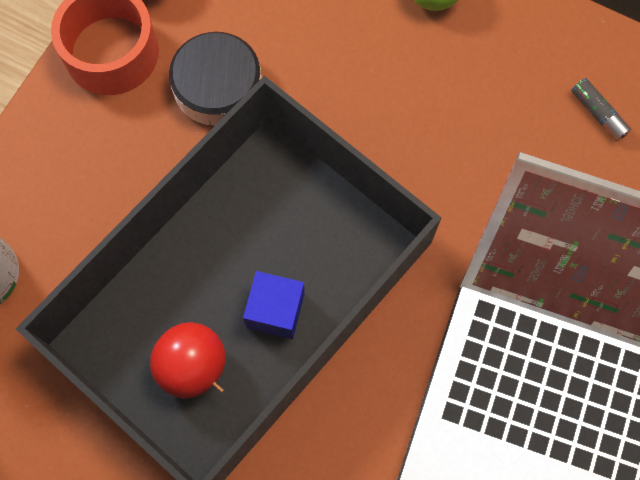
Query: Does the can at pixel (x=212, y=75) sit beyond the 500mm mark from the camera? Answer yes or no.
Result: Yes
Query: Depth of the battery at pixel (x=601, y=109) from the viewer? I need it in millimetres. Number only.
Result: 876
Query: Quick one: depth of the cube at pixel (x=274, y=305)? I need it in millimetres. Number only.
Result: 792
